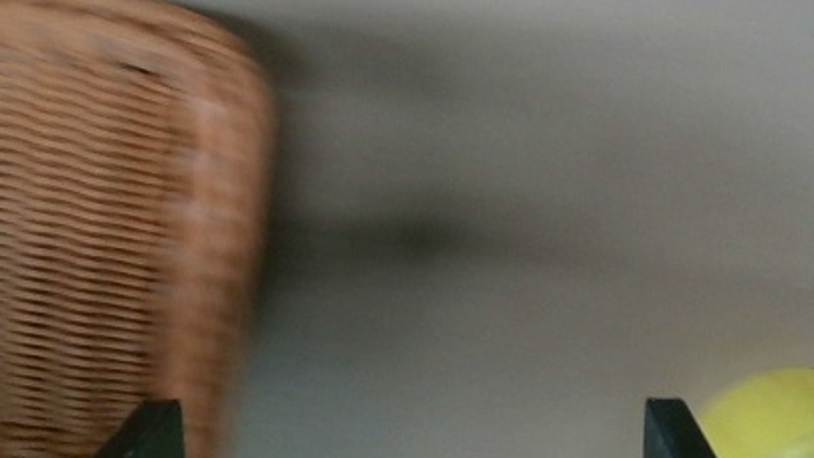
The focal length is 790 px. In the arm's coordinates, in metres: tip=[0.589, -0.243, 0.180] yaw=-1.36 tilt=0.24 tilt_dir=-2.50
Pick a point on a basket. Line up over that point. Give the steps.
Basket: at (13, 295)
Spot straight below the gripper: (396, 135)
Gap right in the picture ≈ -0.171 m
Gap up in the picture ≈ -0.064 m
Picture right, in the arm's axes = (cos(yaw), sin(yaw)) = (cos(-1.36), sin(-1.36)) = (0.209, -0.978)
Picture up, in the arm's axes = (-sin(yaw), cos(yaw)) = (0.978, 0.209)
Move = gap right * picture right + gap up * picture up = -0.171 * (0.209, -0.978) + (-0.064) * (0.978, 0.209) = (-0.098, 0.154) m
New position = tip + move = (0.589, -0.243) + (-0.098, 0.154) = (0.491, -0.089) m
Length of the move = sqrt((-0.098)^2 + 0.154^2) = 0.183 m
Lined up before the move (within 0.02 m)? 0.183 >= 0.02, so no
